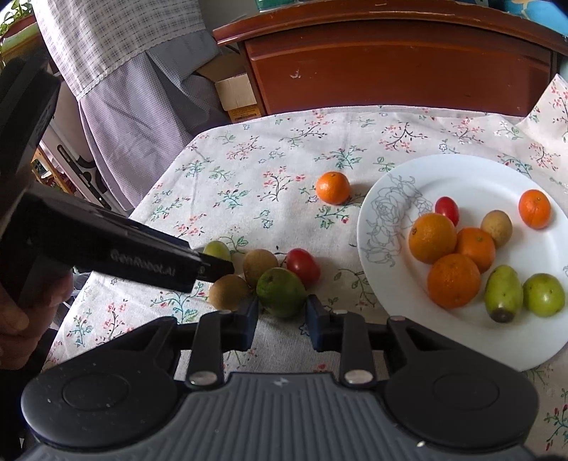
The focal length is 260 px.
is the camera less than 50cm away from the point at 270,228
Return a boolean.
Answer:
True
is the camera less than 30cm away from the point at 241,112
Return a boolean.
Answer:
False
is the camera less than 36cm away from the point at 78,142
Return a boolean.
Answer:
False
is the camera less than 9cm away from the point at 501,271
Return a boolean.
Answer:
False
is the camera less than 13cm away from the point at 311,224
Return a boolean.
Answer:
False
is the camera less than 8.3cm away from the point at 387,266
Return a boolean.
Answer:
False
